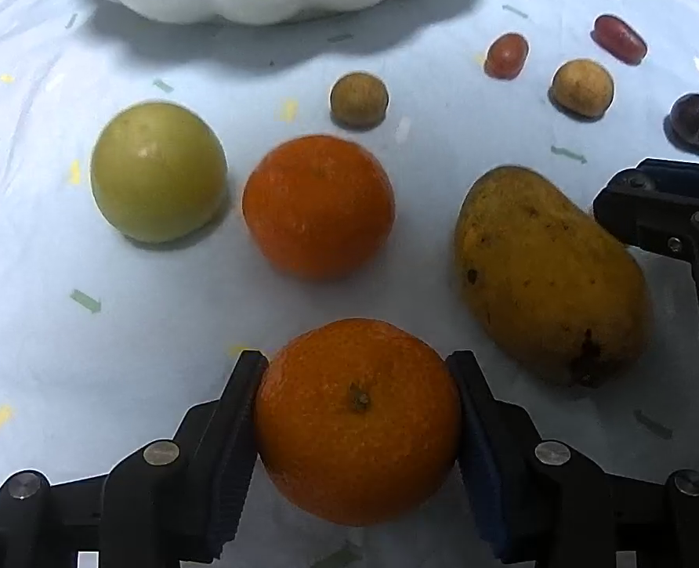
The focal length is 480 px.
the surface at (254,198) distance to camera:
0.134m
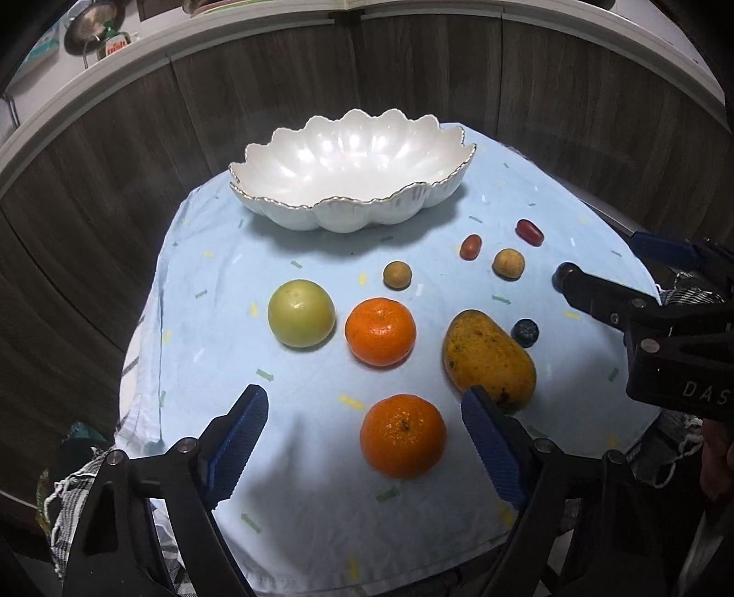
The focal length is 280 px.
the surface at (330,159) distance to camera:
0.370m
